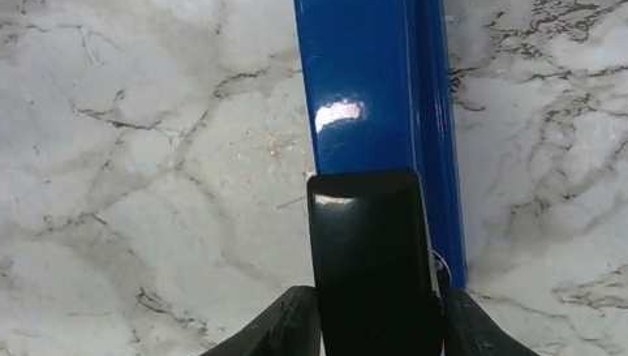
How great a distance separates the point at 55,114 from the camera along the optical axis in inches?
7.94

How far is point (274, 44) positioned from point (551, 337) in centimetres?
13.1

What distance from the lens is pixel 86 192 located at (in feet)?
0.689

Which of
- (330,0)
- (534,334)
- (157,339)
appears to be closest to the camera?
(330,0)

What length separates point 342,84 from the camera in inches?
4.83

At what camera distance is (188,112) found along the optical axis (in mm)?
188

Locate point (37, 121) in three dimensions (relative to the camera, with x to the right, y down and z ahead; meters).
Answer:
(-0.090, -0.018, 0.204)

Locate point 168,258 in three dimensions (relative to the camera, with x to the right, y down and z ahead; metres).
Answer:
(-0.051, 0.029, 0.211)

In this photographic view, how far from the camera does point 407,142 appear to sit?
0.401ft

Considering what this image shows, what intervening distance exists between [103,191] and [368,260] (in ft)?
0.389

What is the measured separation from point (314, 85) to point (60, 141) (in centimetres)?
11.7

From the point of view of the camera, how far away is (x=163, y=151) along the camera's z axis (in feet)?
0.642

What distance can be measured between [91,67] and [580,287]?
17.0 cm

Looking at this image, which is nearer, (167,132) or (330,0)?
(330,0)

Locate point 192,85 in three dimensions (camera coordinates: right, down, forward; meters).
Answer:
(-0.036, -0.028, 0.184)

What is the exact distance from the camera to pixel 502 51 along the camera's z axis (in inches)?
6.08

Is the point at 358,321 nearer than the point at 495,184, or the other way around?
the point at 358,321

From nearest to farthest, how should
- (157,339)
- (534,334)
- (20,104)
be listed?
(534,334)
(20,104)
(157,339)

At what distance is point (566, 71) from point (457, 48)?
31mm

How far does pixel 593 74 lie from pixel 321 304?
9.7cm

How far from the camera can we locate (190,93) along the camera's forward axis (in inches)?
7.30

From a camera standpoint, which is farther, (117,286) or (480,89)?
(117,286)

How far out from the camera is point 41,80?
0.198 m
